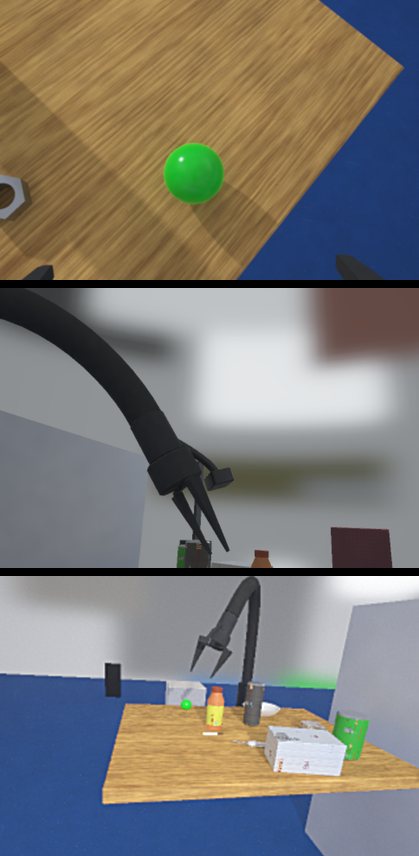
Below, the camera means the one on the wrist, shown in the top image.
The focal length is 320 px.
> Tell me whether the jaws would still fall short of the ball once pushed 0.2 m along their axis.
no
